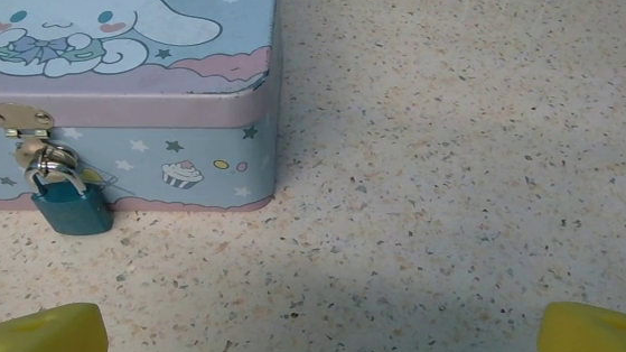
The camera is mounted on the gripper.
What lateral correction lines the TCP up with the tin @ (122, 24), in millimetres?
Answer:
77 mm left.
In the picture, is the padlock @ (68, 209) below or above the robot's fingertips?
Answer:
Above.
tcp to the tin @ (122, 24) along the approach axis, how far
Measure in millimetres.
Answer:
110 mm.
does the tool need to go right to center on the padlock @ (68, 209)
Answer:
No.
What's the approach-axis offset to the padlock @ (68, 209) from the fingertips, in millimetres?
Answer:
84 mm.
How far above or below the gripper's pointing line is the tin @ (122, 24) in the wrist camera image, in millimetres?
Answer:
45 mm up.
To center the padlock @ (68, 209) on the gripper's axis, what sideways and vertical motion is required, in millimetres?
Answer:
103 mm left, then 24 mm down.
